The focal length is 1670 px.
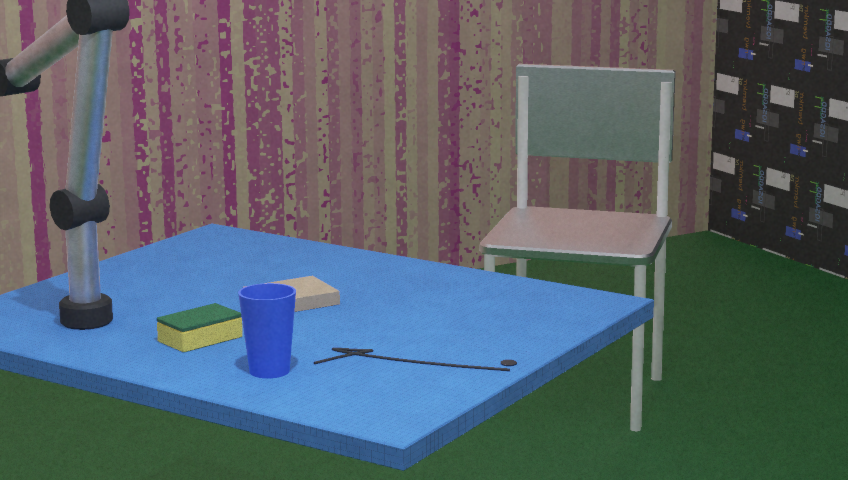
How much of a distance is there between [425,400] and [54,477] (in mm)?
2097

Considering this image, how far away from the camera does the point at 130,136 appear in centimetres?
488.8

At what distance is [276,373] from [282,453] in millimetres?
1965

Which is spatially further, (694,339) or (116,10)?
(694,339)

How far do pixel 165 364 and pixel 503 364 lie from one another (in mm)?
444

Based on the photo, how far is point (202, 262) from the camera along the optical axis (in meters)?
2.660

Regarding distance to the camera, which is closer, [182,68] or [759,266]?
[182,68]

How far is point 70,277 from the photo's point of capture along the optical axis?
233.4cm

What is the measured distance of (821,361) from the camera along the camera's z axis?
184.76 inches

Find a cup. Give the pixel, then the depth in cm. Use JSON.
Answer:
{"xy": [268, 327], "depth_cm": 211.5}

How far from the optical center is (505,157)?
555.8 centimetres

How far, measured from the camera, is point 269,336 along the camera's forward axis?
211.9 centimetres

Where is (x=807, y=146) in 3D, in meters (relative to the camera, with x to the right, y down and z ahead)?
(1.273, -0.310, 5.546)

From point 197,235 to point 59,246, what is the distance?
2148 mm

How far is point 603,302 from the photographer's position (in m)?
2.445

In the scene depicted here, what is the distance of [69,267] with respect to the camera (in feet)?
7.647

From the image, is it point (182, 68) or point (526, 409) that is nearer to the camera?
point (526, 409)

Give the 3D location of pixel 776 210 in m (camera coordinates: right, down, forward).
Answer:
(1.208, -0.101, 5.725)
